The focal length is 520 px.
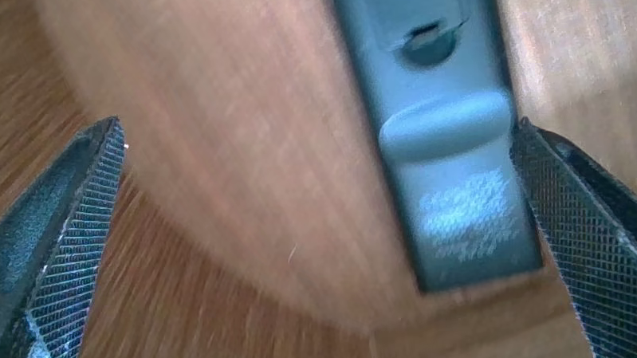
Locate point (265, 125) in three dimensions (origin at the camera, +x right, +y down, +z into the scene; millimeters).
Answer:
(-20, -20, 193)

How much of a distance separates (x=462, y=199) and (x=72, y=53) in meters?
0.15

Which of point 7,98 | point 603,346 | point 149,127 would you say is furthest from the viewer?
point 149,127

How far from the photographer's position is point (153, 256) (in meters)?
0.20

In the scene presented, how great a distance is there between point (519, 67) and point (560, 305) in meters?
0.10

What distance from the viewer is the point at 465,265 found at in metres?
0.21

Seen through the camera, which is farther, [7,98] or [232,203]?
[232,203]

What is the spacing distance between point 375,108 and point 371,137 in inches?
0.53

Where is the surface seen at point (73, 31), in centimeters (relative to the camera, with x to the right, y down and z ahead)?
(-8.6, -5.2, 17.2)

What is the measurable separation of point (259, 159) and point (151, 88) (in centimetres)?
4.9

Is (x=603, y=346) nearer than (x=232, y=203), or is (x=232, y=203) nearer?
(x=603, y=346)

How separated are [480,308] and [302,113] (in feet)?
0.39

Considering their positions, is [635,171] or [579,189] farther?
[635,171]

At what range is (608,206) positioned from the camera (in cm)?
9.2

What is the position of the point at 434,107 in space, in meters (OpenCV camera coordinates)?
(0.038, -0.024, 0.174)

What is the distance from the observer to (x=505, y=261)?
21.0 cm

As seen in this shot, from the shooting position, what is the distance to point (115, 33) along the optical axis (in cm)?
17.0

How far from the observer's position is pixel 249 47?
0.17m

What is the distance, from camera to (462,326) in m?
0.23

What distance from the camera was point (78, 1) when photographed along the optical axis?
0.546 ft

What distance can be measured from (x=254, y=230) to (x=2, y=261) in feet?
0.49

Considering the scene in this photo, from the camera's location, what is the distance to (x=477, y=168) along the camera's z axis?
186 millimetres

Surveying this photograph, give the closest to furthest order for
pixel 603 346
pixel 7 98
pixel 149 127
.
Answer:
pixel 603 346 < pixel 7 98 < pixel 149 127
